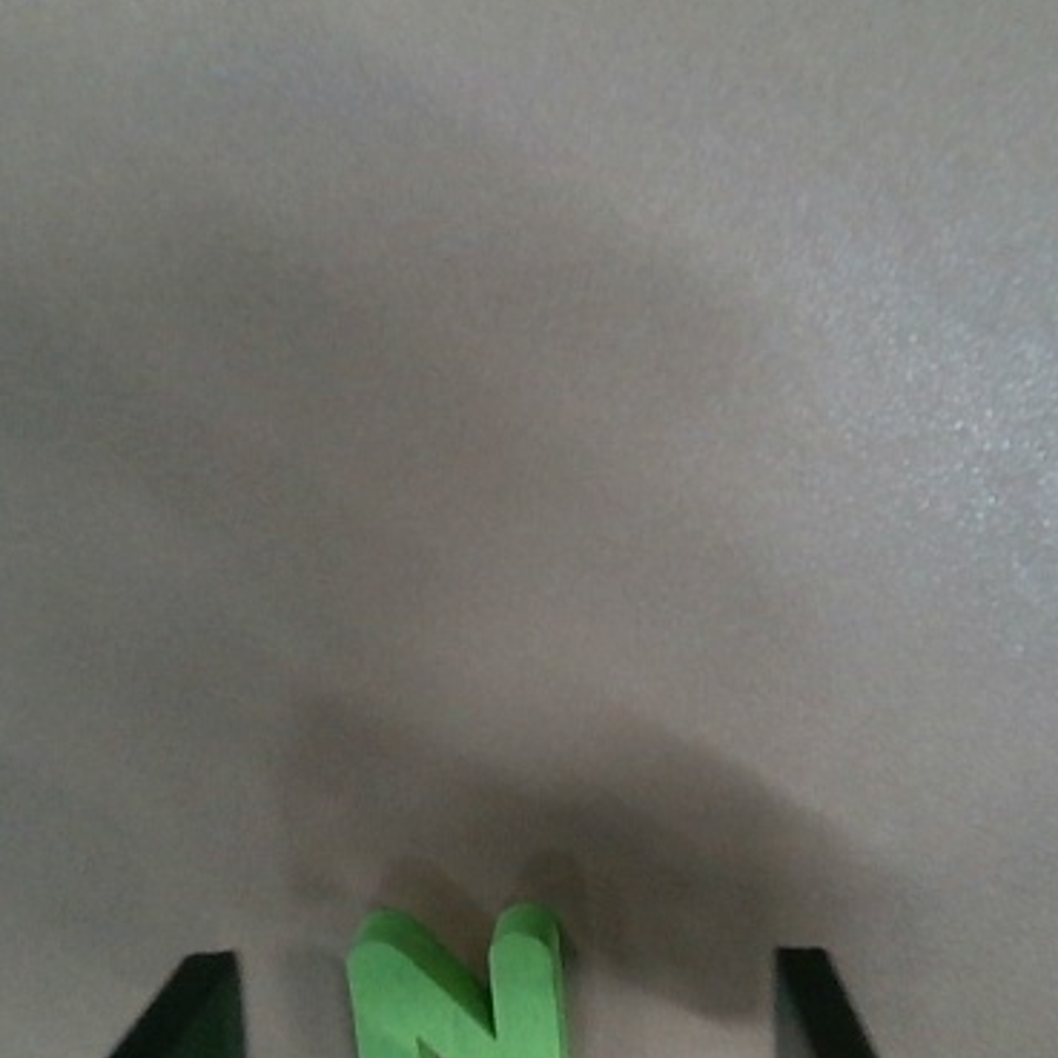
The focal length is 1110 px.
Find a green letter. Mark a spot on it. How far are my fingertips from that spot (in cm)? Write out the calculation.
Where the fingertips would meet: at (507, 987), depth: about 16.4 cm
Green letter: at (422, 1010), depth: about 15.7 cm
Forward = object depth - fingertip depth = 15.7 - 16.4 = -0.7 cm
Right of the fingertips: about -1.2 cm
Down from the fingertips: about 0.1 cm
Straight-line distance = sqrt(forward^2 + right^2 + down^2) = sqrt((-0.7)^2 + (-1.2)^2 + 0.1^2) = 1.4 cm
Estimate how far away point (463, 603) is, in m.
0.151
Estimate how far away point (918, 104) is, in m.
0.136
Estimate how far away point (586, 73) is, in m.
0.137
